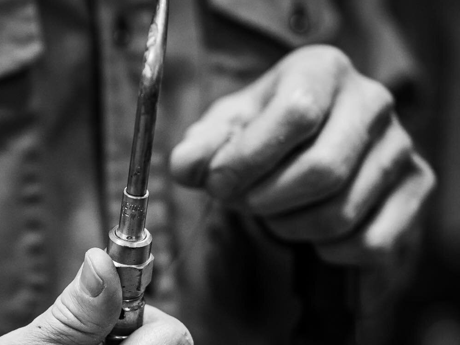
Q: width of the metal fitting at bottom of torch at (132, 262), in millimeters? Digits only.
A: 16
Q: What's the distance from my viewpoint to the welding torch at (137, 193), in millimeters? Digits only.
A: 498
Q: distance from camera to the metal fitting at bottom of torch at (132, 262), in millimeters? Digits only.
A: 505
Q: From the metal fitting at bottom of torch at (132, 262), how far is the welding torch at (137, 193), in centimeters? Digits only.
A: 2.8
